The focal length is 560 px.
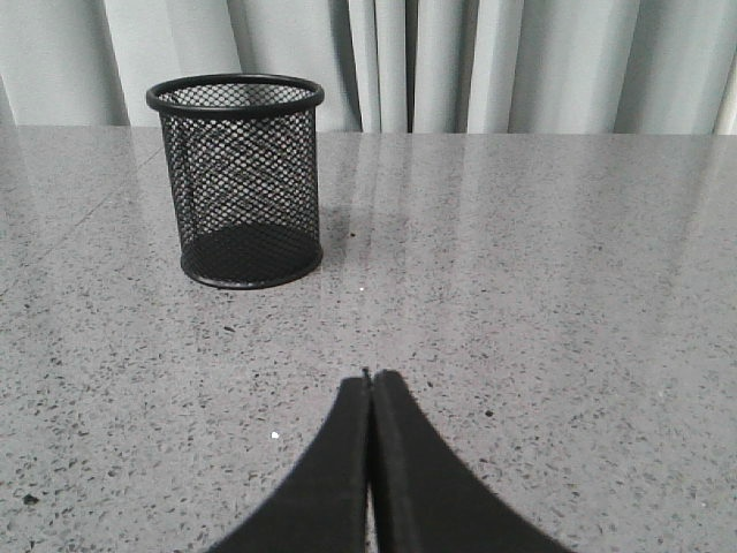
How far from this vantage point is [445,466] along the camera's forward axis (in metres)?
0.079

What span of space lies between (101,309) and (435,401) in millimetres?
172

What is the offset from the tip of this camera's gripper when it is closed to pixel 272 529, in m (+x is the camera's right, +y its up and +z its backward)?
(-0.012, 0.001, 0.052)

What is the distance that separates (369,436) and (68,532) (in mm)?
135

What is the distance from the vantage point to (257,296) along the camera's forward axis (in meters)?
0.293

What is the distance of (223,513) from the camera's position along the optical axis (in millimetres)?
179

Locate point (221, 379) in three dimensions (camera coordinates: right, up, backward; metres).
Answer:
(-0.063, -0.048, -0.235)

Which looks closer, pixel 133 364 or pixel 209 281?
pixel 133 364

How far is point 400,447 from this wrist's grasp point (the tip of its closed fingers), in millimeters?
34

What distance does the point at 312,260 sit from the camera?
0.318m

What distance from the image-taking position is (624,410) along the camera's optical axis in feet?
0.731

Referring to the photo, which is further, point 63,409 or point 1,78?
point 1,78

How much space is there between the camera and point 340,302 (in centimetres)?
29.0

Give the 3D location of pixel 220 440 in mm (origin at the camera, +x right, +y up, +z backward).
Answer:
(-55, -64, -205)

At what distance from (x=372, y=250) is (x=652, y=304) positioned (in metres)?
0.156

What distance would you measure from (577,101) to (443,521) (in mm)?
606

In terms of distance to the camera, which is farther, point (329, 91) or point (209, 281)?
point (329, 91)

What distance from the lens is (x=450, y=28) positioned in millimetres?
557

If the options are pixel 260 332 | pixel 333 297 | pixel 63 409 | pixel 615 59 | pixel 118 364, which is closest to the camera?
pixel 63 409

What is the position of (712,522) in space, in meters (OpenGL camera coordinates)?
(0.106, -0.081, -0.178)

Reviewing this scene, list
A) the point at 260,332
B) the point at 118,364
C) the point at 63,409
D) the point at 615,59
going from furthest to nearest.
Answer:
the point at 615,59 > the point at 260,332 > the point at 118,364 > the point at 63,409

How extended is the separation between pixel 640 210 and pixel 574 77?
0.793 feet

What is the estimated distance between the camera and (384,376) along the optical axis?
11.2cm

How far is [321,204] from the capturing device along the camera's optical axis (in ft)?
1.340

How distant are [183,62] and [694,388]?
1.713 ft

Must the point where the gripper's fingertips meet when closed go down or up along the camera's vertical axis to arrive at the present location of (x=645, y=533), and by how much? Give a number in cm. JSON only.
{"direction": "down", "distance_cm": 5.1}

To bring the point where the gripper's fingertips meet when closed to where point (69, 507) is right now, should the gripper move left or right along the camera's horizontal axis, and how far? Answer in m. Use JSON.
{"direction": "left", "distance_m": 0.096}
